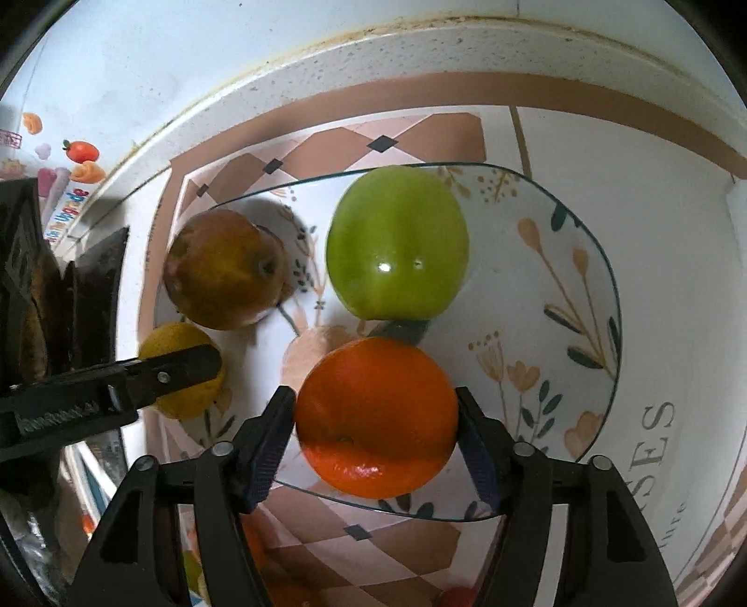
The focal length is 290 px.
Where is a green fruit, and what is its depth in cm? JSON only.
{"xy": [398, 241], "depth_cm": 8.6}
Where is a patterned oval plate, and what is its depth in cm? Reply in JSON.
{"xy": [530, 334], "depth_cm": 11.5}
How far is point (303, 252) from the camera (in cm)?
15.5
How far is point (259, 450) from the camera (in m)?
0.077
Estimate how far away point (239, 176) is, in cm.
19.2
